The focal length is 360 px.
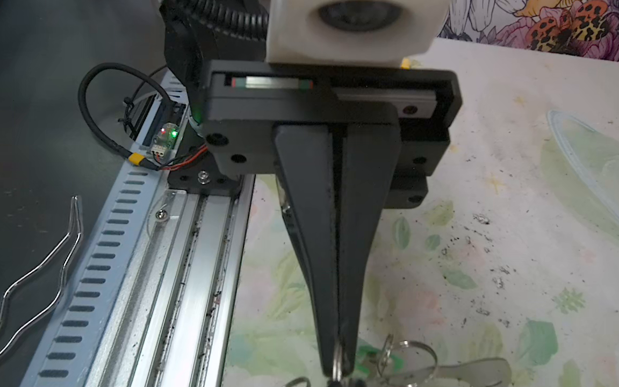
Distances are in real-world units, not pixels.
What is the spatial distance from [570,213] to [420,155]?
1.122ft

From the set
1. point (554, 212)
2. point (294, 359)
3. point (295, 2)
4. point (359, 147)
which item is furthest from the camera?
point (554, 212)

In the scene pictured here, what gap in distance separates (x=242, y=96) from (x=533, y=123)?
495 mm

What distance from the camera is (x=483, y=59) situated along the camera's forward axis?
580mm

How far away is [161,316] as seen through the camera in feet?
0.975

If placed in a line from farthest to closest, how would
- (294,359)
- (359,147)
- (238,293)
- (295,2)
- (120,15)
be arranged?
(120,15) > (238,293) > (294,359) > (359,147) > (295,2)

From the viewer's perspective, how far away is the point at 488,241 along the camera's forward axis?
35.5cm

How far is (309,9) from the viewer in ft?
0.225

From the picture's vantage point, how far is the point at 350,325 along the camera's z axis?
0.117 metres

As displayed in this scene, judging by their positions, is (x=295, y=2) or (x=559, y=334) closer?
(x=295, y=2)

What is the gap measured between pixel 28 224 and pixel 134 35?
29.5cm

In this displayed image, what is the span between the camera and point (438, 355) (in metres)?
0.284

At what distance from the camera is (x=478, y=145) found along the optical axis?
444 mm

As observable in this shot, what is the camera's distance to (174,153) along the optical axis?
1.295 feet

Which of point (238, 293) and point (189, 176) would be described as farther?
point (189, 176)

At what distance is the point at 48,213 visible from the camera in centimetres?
34.7

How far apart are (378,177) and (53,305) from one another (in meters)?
0.286

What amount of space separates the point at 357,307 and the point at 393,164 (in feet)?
0.155

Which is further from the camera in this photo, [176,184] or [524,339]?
[176,184]

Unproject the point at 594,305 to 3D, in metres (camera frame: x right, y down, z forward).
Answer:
(0.272, 0.099, 0.318)

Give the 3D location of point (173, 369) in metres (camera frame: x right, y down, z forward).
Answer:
(-0.097, 0.119, 0.275)

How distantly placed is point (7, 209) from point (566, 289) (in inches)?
20.40

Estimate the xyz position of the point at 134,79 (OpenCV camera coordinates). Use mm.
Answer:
(-214, -132, 471)
